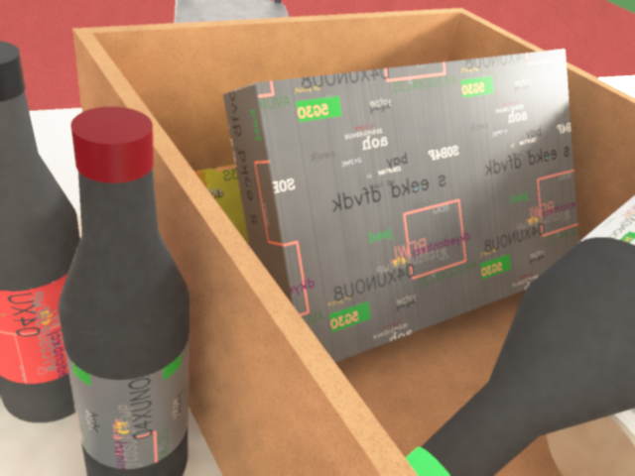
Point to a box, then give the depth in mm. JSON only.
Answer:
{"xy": [406, 189], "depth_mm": 432}

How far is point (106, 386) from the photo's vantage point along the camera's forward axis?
0.280 meters

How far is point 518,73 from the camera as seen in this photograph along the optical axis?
479 millimetres

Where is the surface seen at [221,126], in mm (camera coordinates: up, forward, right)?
(104, 562, -90)

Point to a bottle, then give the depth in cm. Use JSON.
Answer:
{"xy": [124, 306], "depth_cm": 25.9}

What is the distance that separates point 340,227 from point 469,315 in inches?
6.76

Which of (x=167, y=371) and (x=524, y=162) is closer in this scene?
(x=167, y=371)

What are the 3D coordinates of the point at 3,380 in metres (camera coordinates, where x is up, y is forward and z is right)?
(-0.085, 0.360, -0.188)

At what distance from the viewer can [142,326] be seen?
26.5 centimetres

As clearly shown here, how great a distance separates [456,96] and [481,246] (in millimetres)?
118

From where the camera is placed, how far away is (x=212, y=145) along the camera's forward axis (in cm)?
57.0

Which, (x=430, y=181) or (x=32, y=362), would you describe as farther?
(x=430, y=181)

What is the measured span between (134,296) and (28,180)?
0.290 feet

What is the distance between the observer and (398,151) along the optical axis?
16.74 inches

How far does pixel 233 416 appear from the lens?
0.323 meters

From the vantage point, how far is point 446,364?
46.4 cm

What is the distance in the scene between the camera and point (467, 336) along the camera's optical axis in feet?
1.612

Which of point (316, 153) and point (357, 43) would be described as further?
point (357, 43)

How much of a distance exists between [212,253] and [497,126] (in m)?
0.280
